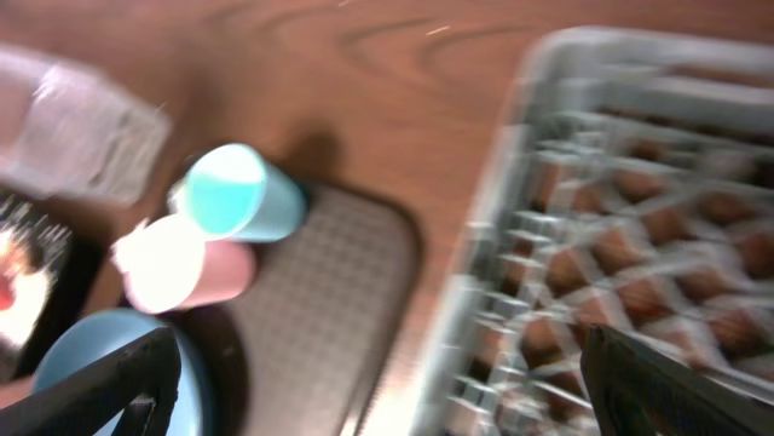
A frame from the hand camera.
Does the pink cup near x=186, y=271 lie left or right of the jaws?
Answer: Looks like left.
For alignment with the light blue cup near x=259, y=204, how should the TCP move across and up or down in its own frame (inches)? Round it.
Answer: Go 4 inches to the left and 2 inches down.
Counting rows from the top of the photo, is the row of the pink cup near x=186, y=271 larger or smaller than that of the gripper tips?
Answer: The row number is smaller for the pink cup near x=186, y=271.
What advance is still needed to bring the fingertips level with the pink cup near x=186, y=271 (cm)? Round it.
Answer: The pink cup near x=186, y=271: 20 centimetres.
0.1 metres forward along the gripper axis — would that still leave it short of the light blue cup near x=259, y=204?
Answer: Yes.
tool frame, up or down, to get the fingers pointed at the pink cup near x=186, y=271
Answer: For pointing at the pink cup near x=186, y=271, the required vertical shift in the gripper frame is down.
